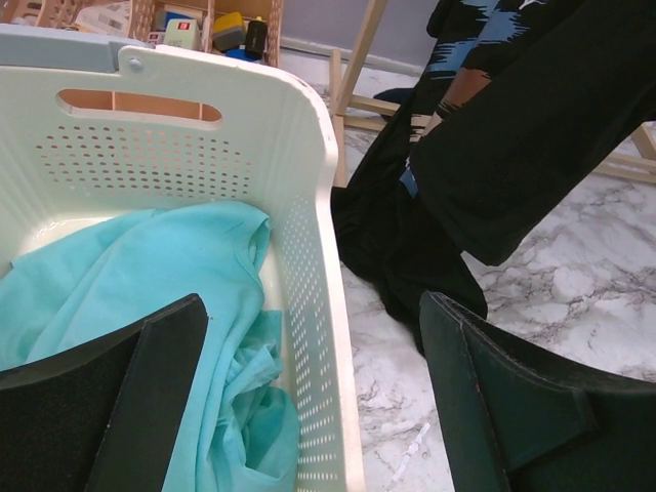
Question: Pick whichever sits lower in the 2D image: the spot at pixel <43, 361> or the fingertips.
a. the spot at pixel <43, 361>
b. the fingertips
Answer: a

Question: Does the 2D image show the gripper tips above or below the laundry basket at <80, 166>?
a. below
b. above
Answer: a

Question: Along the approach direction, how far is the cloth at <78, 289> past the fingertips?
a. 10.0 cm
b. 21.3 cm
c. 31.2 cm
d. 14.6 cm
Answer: a

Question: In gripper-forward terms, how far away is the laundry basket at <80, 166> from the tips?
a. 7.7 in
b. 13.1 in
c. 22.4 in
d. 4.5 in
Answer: a

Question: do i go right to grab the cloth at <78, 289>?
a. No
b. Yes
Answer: a

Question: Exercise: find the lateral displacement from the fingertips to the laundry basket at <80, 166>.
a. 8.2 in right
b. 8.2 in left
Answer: b

